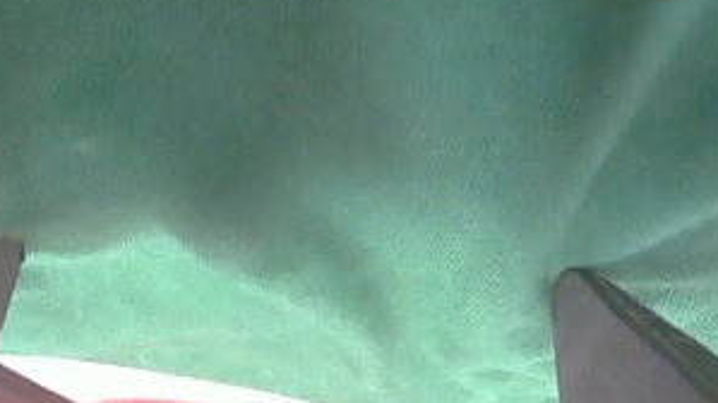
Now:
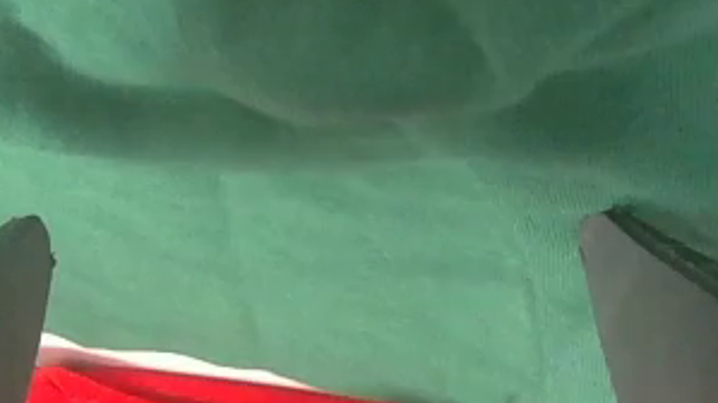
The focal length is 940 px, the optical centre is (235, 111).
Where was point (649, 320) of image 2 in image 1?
moved
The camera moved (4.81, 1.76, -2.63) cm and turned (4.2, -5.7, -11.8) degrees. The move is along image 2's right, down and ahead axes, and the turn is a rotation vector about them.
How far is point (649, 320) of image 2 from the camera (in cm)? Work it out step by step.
Same point in image 1: it moved, so can't triangulate
Depth ≈ 10.8 cm
